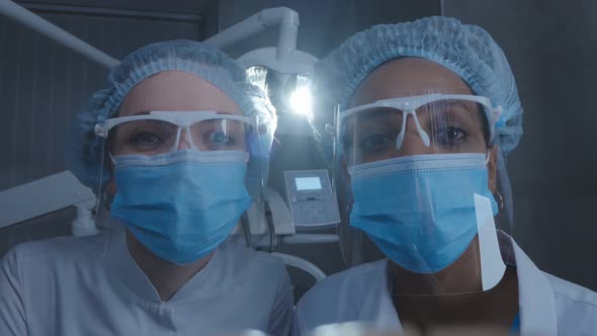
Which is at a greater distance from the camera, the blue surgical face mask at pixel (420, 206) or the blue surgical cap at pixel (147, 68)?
The blue surgical cap
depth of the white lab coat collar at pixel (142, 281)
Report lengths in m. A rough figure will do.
0.80 m
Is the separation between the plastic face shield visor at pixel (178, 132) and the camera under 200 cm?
Yes
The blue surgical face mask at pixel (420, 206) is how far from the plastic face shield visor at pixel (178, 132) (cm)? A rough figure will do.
29 cm
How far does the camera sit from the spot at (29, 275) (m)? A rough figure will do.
0.82 m
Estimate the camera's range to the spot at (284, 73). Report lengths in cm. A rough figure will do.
96 cm
